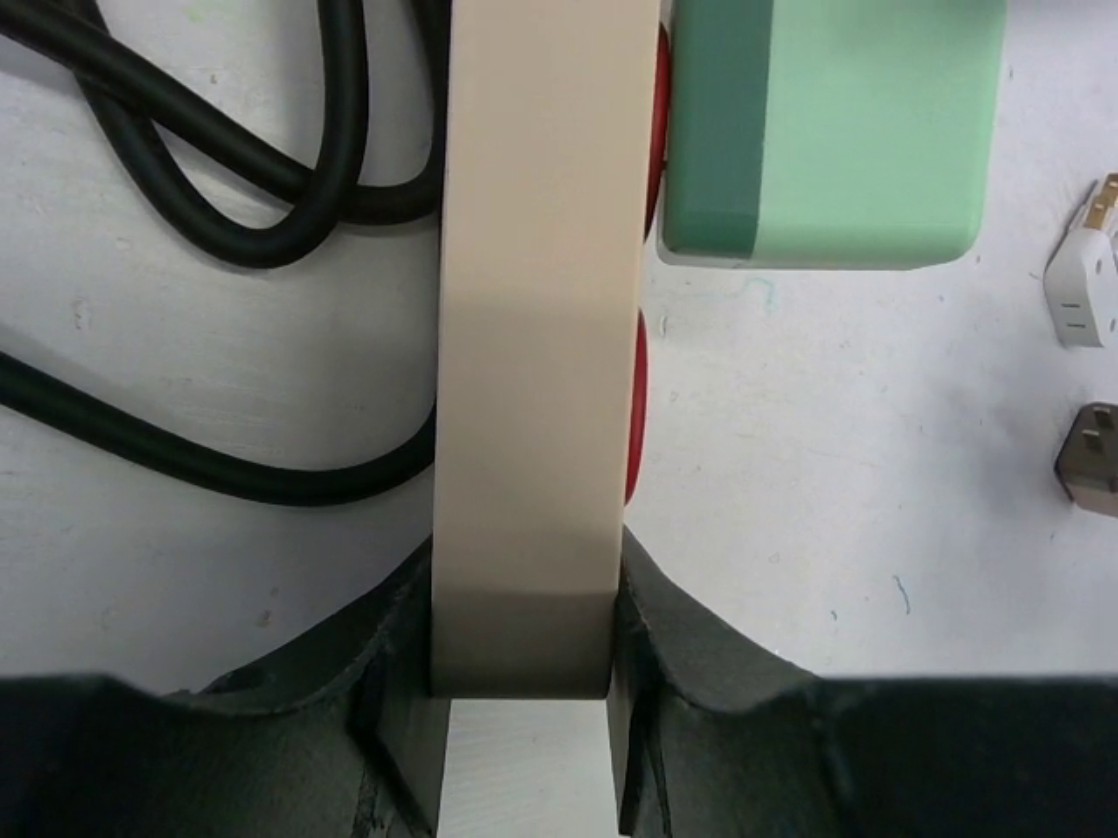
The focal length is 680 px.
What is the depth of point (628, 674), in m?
0.098
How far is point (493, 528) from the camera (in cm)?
9.6
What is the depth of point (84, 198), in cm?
10.4
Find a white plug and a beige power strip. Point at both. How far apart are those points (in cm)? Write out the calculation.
White plug: pixel (1080, 278), depth ≈ 27.6 cm
Beige power strip: pixel (552, 77), depth ≈ 8.8 cm
Gap across the image ≈ 21.2 cm
Depth gap = 27.6 − 8.8 = 18.8 cm
Straight-line distance = √(gap across the image² + depth gap²) = √(21.2² + 18.8²) = 28.3 cm
